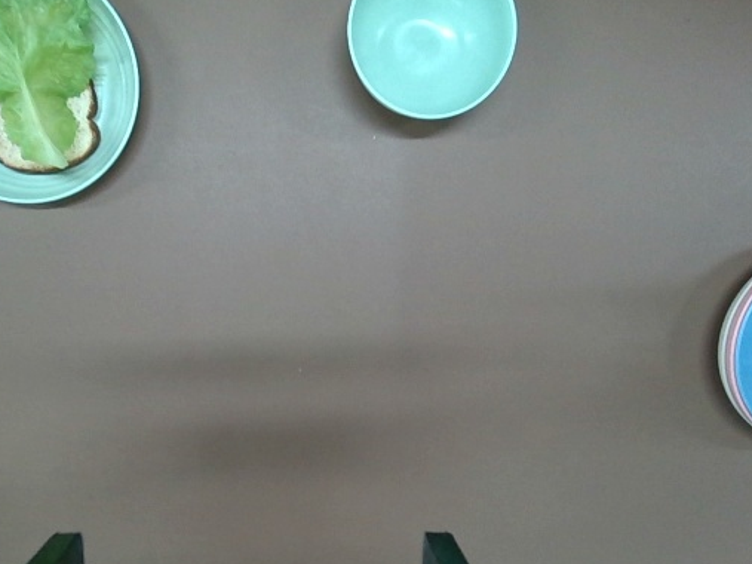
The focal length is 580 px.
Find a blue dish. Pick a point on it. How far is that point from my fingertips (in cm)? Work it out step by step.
Where the fingertips would meet: at (254, 545), depth ≈ 16.4 cm
Blue dish: at (432, 28), depth ≈ 48.3 cm
Ahead = object depth − fingertip depth = 48.3 − 16.4 = 31.9 cm
Right of the fingertips ≈ 13.0 cm
Down from the fingertips ≈ -31.6 cm
Total distance = √(ahead² + right² + down²) = √(31.9² + 13.0² + (-31.6)²) = 46.7 cm
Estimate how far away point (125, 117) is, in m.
0.491
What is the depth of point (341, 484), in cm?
56.1
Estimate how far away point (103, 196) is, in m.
0.515
